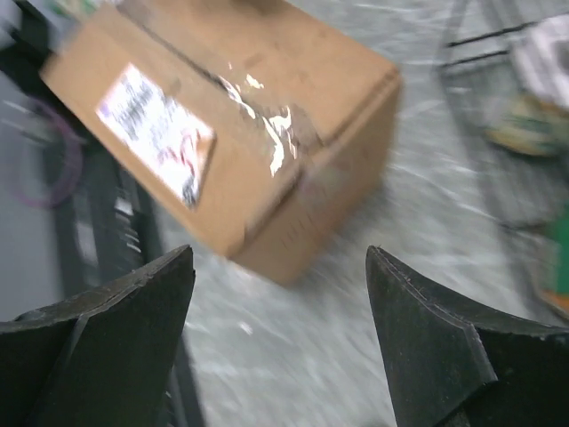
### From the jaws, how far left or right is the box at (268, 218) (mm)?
left by 10 millimetres

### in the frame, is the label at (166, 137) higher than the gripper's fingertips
yes

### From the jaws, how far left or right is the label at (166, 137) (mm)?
left by 88 millimetres

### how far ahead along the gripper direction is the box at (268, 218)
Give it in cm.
approximately 6.1 centimetres

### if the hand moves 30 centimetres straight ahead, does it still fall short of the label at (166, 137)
no

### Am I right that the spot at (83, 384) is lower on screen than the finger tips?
yes

